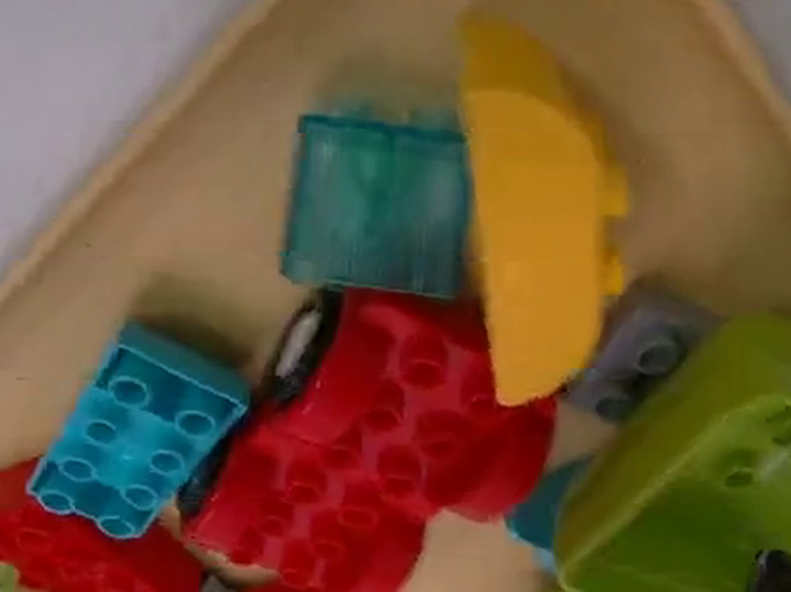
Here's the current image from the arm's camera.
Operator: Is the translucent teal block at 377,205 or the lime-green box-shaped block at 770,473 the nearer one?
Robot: translucent teal block
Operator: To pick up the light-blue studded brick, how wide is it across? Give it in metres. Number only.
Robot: 0.032
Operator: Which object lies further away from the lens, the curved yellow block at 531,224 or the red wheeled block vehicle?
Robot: red wheeled block vehicle
